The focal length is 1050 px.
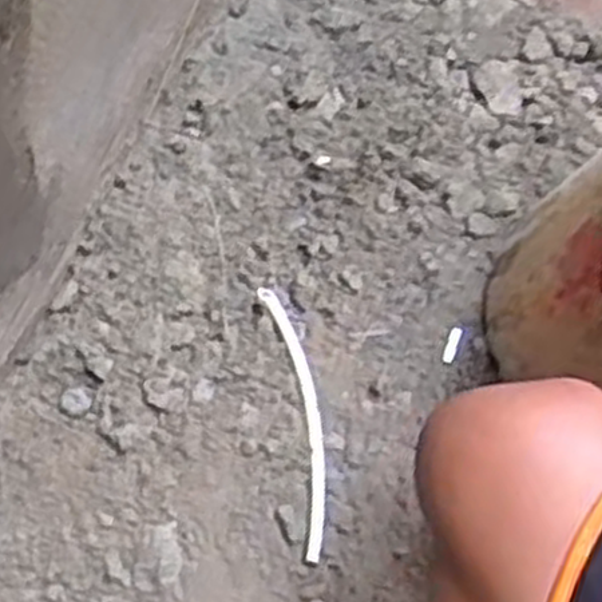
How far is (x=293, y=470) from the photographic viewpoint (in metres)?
0.800

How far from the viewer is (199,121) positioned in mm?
823

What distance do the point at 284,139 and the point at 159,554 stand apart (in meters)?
0.338

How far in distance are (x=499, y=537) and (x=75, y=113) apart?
362mm

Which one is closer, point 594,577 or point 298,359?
point 594,577

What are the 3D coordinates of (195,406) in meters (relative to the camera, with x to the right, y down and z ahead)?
(-0.078, 0.078, 0.777)

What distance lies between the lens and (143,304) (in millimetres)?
777

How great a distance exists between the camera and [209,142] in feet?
2.692

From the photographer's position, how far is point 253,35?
0.874m

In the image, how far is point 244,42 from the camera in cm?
86.8

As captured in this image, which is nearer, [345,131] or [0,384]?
[0,384]

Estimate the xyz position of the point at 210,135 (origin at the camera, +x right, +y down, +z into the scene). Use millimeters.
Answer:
(-71, -129, 821)

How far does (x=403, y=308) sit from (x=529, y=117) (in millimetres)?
215

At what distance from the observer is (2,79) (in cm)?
52.8

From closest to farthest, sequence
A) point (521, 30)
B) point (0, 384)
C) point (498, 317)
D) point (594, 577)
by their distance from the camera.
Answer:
point (594, 577) → point (0, 384) → point (498, 317) → point (521, 30)

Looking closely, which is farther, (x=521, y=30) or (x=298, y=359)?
(x=521, y=30)

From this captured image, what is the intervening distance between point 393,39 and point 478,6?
100 mm

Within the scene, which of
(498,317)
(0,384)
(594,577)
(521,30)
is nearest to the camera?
(594,577)

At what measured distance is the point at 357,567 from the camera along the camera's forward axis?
2.629 ft

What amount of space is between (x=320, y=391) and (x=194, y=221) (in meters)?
0.165

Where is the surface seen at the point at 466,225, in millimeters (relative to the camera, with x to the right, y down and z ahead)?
(135, -63, 903)

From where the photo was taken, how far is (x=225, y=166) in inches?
32.38

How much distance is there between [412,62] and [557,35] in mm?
149
